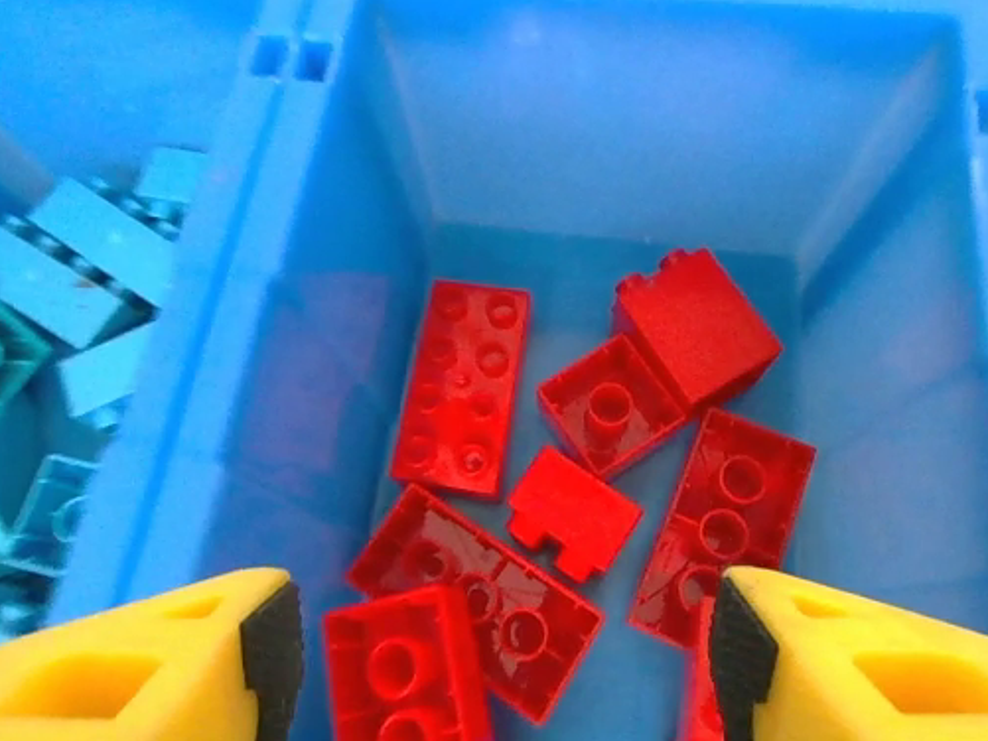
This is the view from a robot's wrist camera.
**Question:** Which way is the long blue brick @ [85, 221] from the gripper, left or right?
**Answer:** Left.

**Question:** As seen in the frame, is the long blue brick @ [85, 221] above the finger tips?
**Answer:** Yes.

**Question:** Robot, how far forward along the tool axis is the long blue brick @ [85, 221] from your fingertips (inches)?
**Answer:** Approx. 6.5 inches.

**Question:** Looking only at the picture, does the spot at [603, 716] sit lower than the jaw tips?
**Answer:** Yes.

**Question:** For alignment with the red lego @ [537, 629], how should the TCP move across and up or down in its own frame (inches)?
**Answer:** 0.3 inches right, 3.4 inches down.

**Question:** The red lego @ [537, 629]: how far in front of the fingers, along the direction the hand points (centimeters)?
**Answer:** Approx. 7.3 centimeters.

